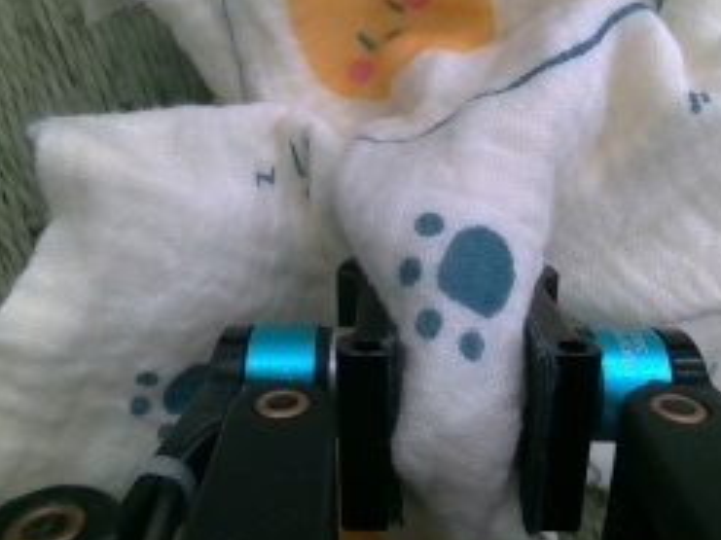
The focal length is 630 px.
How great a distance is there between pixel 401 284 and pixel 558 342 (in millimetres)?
22

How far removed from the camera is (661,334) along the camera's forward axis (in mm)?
83

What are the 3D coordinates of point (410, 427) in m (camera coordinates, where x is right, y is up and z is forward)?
(0.006, -0.020, 0.081)

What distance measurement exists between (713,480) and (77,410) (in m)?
0.095

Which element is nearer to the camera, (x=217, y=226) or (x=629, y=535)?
(x=629, y=535)

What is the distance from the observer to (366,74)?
0.118 m

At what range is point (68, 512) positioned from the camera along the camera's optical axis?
57mm

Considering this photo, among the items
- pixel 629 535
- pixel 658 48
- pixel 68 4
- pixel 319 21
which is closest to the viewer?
pixel 629 535

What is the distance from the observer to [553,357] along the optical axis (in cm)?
7.5

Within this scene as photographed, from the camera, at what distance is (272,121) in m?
0.107

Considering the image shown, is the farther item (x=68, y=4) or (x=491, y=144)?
(x=68, y=4)

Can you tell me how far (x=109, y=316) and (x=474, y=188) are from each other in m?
0.060

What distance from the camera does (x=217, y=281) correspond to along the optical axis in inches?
4.13

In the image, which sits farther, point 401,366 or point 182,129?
point 182,129

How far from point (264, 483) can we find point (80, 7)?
0.462 ft

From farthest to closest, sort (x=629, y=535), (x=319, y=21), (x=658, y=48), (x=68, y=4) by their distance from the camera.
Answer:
1. (x=68, y=4)
2. (x=319, y=21)
3. (x=658, y=48)
4. (x=629, y=535)

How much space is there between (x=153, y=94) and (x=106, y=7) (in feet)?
0.079

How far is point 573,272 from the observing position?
10.2 centimetres

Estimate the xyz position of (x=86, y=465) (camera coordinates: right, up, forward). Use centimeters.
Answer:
(-4.9, -3.5, 11.3)

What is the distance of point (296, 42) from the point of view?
0.375 feet

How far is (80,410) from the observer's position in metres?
0.108

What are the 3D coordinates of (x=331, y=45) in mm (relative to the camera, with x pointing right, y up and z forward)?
(-5, 41, 116)
